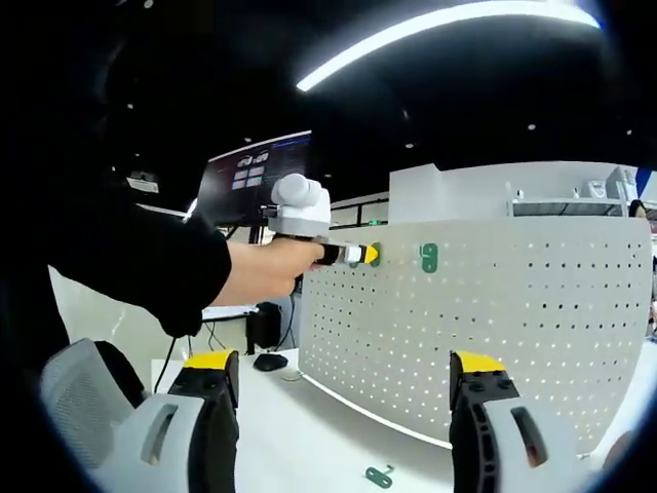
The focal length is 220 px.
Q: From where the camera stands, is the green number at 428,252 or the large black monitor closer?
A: The green number
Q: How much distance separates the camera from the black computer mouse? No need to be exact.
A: 518 mm
